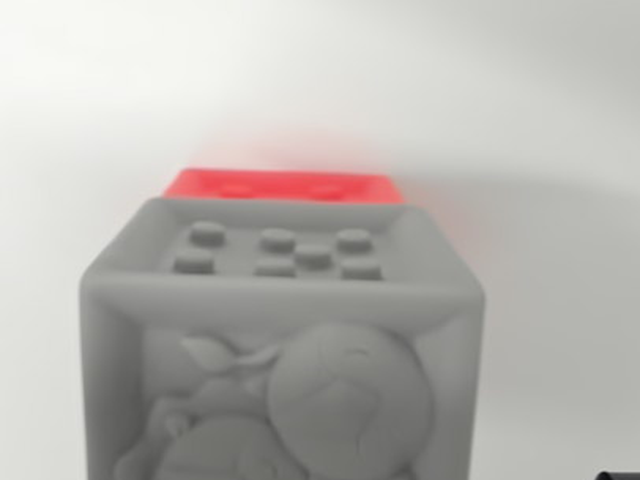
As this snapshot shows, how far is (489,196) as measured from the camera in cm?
21.1

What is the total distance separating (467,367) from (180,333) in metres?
0.040

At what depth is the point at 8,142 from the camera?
0.204 metres

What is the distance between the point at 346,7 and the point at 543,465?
137 mm

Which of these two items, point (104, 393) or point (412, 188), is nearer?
point (104, 393)

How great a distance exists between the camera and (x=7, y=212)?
208 mm

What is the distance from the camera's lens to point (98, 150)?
20.5 centimetres

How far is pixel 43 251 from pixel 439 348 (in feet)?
0.448

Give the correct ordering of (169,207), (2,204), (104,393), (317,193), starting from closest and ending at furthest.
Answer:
(104,393) → (169,207) → (317,193) → (2,204)

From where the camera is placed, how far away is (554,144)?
20.8 centimetres

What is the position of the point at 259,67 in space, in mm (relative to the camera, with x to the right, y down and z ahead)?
(-15, -43, 202)

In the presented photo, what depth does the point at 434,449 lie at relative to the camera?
0.371 feet

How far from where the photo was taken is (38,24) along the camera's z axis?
0.198 metres

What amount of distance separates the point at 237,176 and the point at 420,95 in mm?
50

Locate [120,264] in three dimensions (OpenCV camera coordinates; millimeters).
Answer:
(-28, 3, 110)

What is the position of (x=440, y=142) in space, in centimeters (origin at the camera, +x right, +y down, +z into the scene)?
(3.1, -2.5, 20.7)

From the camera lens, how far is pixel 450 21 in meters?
0.200

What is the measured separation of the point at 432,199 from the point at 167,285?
0.117 metres

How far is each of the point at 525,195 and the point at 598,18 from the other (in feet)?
0.149

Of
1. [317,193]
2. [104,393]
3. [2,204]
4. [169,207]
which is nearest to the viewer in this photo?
[104,393]

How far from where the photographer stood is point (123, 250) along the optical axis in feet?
0.386

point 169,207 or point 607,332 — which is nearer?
point 169,207

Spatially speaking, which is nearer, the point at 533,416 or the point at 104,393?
the point at 104,393
